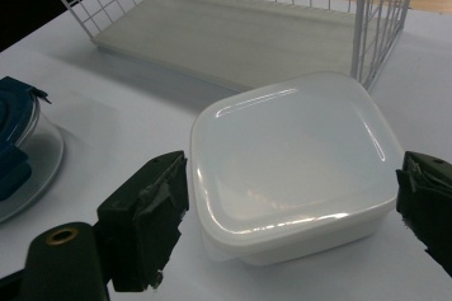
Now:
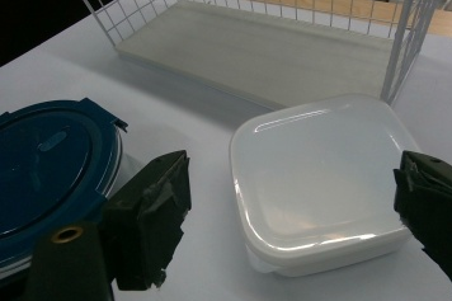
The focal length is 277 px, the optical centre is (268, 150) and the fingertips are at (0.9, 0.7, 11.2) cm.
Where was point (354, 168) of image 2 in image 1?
[323, 148]
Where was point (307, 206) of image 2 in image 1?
[272, 188]
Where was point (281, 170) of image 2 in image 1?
[244, 154]
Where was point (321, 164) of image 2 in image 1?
[288, 145]
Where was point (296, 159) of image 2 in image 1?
[260, 141]
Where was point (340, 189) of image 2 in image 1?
[309, 170]
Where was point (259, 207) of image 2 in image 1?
[216, 192]
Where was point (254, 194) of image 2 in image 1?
[213, 180]
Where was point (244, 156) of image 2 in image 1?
[206, 141]
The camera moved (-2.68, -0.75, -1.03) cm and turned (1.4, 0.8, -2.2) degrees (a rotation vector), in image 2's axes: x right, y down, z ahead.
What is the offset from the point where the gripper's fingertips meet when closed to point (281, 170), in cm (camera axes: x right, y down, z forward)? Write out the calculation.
Same point in image 1: (244, 154)
Lens distortion: small
Without the rotation = (244, 154) rotated by (-1.4, -0.8, 2.2) degrees = (240, 160)
Shift in x = 240 - 281 = -41 px
Pixels from centre = 240 - 268 = -28 px
Depth = (focal length * move right - pixels from centre * move ahead) / shift = (277 * (-2.68) - (-28) * (-1.03)) / (-41) = (-742.36 - 28.84) / (-41) = -771.2 / (-41) = 18.8 cm
Right of the camera = (x - centre x) * depth / focal length = (281 - 268) * 18.8 / 277 = 0.9 cm
Down from the camera = (y - centre y) * depth / focal length = (170 - 150) * 18.8 / 277 = 1.4 cm
Offset = (right, down, depth) - fingertips = (0.9, 1.4, 18.8) - (0.9, 0.7, 11.2) = (0.0, 0.7, 7.6) cm
If I closed now, would that point be between the fingertips? no
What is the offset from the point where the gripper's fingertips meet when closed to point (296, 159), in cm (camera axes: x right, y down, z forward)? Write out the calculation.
Same point in image 1: (260, 141)
Lens distortion: small
Without the rotation = (260, 141) rotated by (-1.4, -0.8, 2.2) degrees = (256, 147)
Shift in x = 256 - 296 = -40 px
Pixels from centre = 256 - 268 = -12 px
Depth = (focal length * move right - pixels from centre * move ahead) / shift = (277 * (-2.68) - (-12) * (-1.03)) / (-40) = (-742.36 - 12.36) / (-40) = -754.72 / (-40) = 18.9 cm
Right of the camera = (x - centre x) * depth / focal length = (296 - 268) * 18.9 / 277 = 1.9 cm
Down from the camera = (y - centre y) * depth / focal length = (159 - 150) * 18.9 / 277 = 0.6 cm
Offset = (right, down, depth) - fingertips = (1.9, 0.6, 18.9) - (0.9, 0.7, 11.2) = (1.0, -0.1, 7.7) cm
If I closed now, would that point be between the fingertips? no
